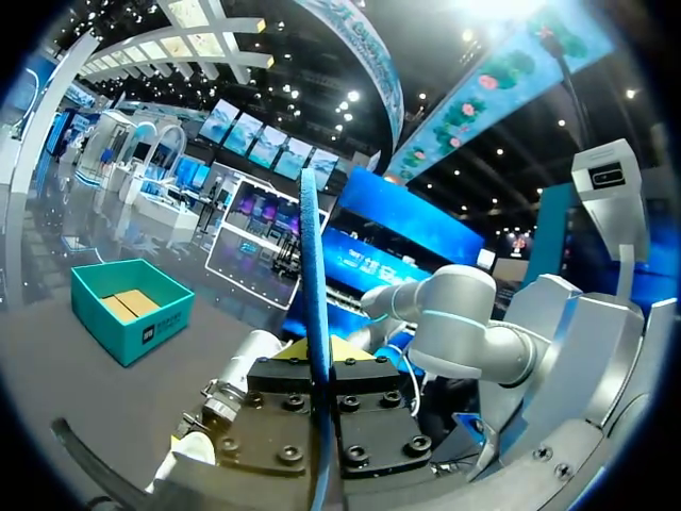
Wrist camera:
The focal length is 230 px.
Q: How far into the scene is the spot at 209,338, counting from the camera?
A: 0.70 m
Q: How far into the scene is the spot at 237,79, counting from the camera?
A: 4.20 m
Q: Quick one: depth of the spot at 332,76?
A: 3.89 m
Q: Which is the closer of the two, the spot at 472,238 or the spot at 350,131?
A: the spot at 472,238
